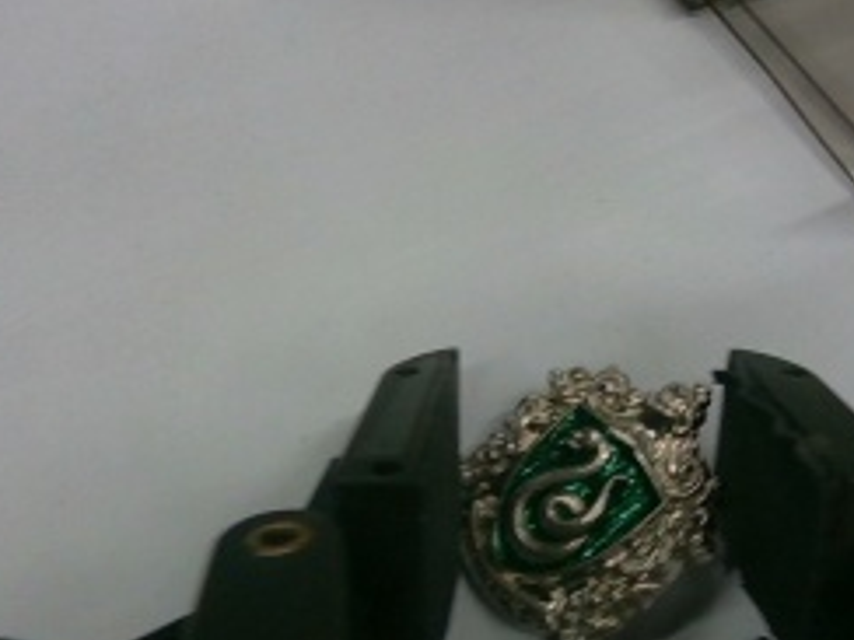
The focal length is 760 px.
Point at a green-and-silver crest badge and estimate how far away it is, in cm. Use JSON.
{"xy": [586, 480], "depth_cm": 10.3}
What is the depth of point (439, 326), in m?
0.129
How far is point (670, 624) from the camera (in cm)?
10.3
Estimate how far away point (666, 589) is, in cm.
10.5
